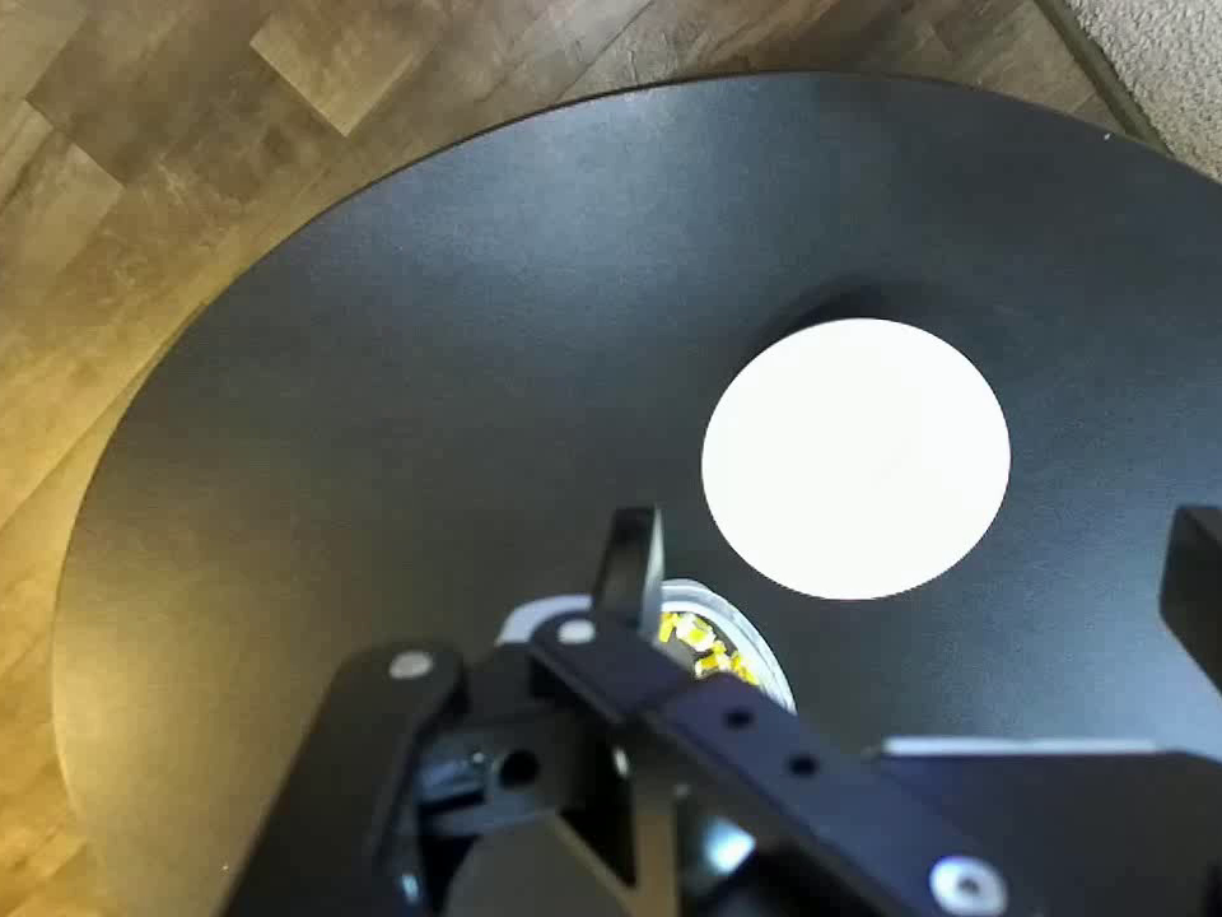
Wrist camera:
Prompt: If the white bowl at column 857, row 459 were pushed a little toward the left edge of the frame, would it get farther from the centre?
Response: No.

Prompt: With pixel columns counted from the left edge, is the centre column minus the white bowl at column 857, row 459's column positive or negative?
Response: Negative.

